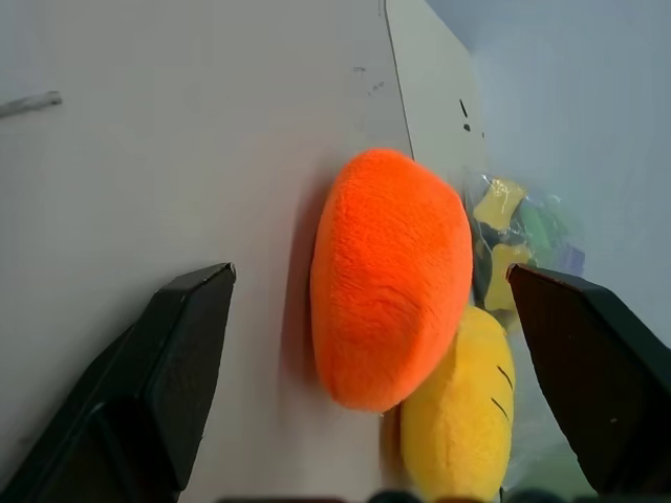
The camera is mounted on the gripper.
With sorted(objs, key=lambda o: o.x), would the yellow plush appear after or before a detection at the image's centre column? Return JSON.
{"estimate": "after"}
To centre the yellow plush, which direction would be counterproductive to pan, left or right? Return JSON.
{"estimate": "left"}
